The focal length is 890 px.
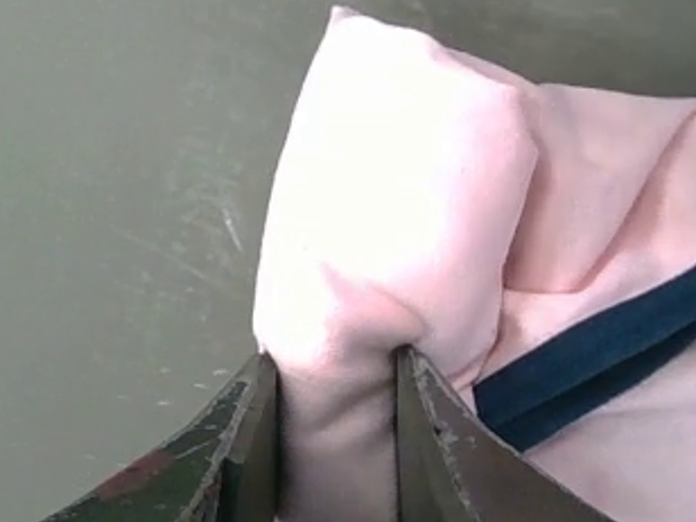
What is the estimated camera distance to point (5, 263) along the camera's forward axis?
18.6 centimetres

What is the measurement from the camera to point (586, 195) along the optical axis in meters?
0.138

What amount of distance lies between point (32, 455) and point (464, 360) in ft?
0.348

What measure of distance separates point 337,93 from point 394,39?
12 mm

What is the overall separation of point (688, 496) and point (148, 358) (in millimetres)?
105

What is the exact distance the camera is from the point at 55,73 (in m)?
0.175

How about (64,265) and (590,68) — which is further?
(64,265)

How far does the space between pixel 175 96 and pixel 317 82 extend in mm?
39

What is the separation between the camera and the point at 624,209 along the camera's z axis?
0.138 metres

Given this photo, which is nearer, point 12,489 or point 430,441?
point 430,441

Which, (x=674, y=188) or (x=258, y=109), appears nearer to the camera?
(x=674, y=188)

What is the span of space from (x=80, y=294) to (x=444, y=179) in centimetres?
8.9

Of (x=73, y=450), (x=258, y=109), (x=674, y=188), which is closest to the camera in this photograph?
(x=674, y=188)

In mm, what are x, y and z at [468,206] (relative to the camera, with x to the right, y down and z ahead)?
(18, -8, 130)

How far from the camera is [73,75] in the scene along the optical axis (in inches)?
6.87

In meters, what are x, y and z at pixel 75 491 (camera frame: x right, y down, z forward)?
(-0.059, 0.050, 0.193)

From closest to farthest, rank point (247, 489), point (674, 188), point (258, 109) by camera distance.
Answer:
1. point (247, 489)
2. point (674, 188)
3. point (258, 109)

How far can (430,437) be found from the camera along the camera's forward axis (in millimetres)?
106

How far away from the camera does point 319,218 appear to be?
13.7 centimetres

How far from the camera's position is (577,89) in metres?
0.145

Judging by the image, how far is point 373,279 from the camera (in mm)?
133

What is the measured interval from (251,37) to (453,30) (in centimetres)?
3.7

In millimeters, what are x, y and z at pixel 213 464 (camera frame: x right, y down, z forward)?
(-15, 22, 97)
